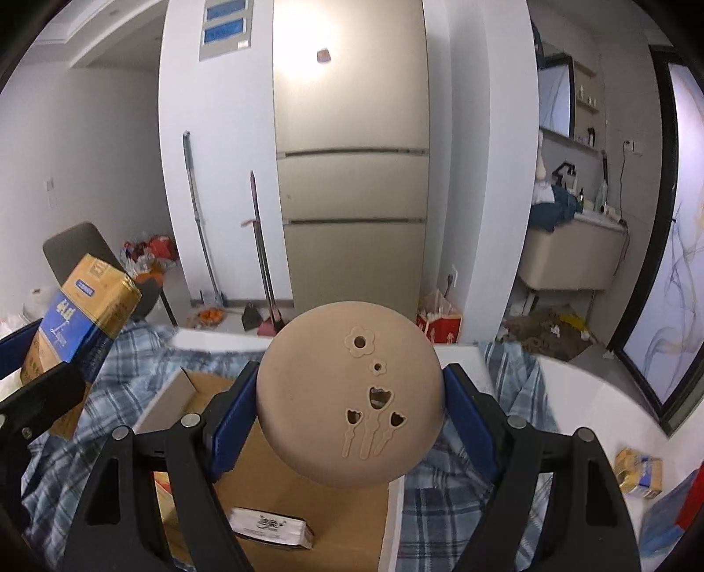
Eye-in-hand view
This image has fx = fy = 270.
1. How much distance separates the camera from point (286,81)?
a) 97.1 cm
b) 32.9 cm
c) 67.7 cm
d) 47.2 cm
c
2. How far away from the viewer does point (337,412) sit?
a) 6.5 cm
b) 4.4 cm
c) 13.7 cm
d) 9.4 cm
d
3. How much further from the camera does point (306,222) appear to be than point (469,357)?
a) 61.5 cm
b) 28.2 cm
a
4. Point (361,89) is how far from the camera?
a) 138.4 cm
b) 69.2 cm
b
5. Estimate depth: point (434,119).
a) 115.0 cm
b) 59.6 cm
a
